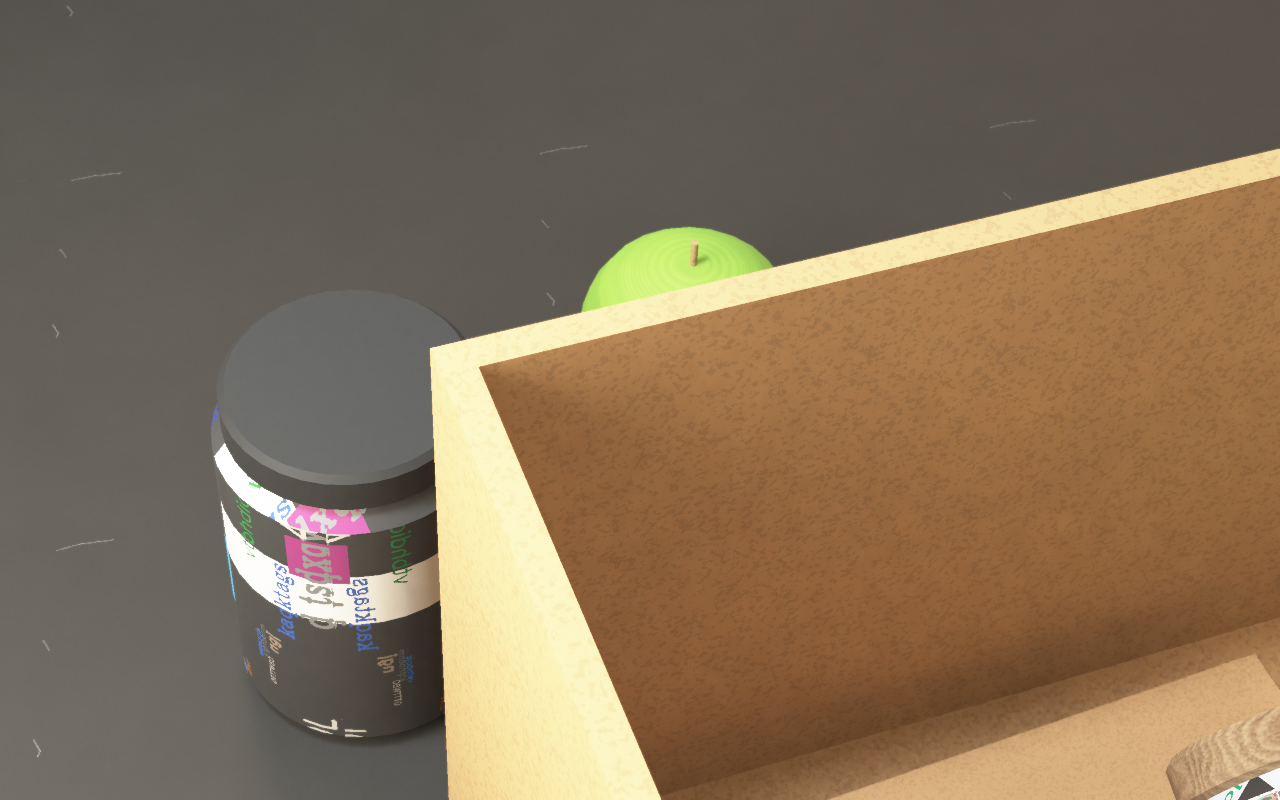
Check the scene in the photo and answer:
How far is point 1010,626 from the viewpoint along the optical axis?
2.514 feet

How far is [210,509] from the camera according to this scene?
841mm

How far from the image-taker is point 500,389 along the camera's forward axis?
1.971 ft

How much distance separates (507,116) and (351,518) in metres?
0.315

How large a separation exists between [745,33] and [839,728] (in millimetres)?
349

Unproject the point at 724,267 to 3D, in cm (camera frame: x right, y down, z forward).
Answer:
(2.8, -4.4, 83.0)

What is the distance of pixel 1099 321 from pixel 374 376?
0.675 ft

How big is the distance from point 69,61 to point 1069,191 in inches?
15.72

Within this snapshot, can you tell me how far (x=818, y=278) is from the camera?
615 mm

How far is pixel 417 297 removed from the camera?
35.83 inches

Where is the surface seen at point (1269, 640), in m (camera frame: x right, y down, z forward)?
(0.207, 0.079, 0.816)

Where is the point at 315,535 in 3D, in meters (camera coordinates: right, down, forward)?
(-0.092, 0.038, 0.700)

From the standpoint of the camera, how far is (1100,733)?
0.762m

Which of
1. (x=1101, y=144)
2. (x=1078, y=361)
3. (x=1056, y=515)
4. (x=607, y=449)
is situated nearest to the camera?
(x=607, y=449)

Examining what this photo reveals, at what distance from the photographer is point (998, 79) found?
100.2cm

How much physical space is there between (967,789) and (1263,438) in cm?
13.7

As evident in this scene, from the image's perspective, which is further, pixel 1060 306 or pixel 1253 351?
pixel 1253 351

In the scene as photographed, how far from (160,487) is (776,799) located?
24.0 centimetres

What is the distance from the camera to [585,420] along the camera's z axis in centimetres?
62.1

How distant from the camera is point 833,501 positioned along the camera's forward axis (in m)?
0.684

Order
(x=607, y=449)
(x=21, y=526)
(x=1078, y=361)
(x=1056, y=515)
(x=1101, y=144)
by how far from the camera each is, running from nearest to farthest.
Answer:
(x=607, y=449) → (x=1078, y=361) → (x=1056, y=515) → (x=21, y=526) → (x=1101, y=144)
